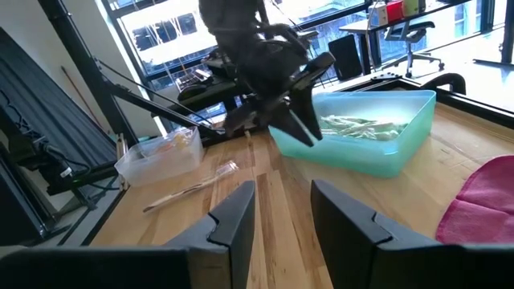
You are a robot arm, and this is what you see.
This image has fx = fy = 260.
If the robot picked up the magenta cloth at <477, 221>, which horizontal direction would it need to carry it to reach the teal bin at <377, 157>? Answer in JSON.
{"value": "left"}
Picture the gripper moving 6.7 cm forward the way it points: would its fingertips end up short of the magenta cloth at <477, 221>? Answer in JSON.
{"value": true}
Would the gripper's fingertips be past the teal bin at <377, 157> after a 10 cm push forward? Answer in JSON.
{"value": false}
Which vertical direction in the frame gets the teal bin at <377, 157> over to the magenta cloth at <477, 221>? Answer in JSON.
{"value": "down"}
